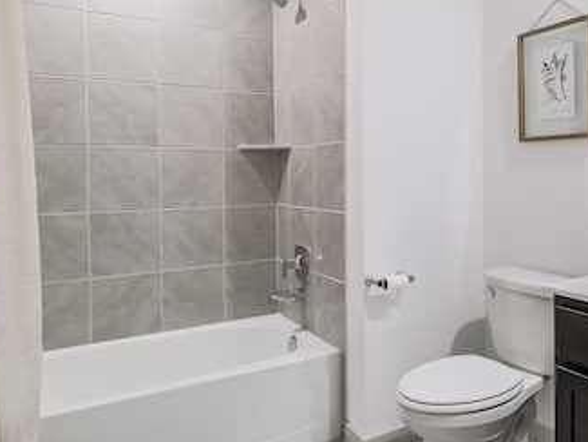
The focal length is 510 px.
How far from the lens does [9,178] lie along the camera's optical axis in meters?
1.77

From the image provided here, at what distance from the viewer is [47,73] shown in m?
2.51

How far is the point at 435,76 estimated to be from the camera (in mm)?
2172

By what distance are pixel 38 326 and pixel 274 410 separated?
96cm

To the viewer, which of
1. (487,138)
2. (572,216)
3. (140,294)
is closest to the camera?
(572,216)

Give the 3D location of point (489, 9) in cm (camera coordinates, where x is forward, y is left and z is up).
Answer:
(220, -92, 100)

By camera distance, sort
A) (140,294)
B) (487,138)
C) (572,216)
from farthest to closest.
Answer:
(140,294) → (487,138) → (572,216)

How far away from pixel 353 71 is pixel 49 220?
5.15 feet

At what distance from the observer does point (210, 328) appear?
9.38ft

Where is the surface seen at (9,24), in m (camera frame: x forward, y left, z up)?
(1.73, 0.88, 0.63)

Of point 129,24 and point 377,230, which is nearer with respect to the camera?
point 377,230

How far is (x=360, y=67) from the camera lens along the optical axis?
79.5 inches

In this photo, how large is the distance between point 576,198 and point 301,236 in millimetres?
1350

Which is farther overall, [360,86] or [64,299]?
[64,299]

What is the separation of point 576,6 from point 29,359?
2.31 metres

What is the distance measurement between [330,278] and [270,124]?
102cm

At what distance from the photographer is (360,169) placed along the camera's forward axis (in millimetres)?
2074

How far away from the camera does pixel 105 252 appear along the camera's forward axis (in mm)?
2684

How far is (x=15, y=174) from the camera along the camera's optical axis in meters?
1.78

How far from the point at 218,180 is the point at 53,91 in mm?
855

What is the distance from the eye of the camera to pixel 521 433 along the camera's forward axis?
1963 millimetres

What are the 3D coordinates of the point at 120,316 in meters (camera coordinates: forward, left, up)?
(2.74, 0.82, -0.45)

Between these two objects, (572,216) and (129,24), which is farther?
(129,24)
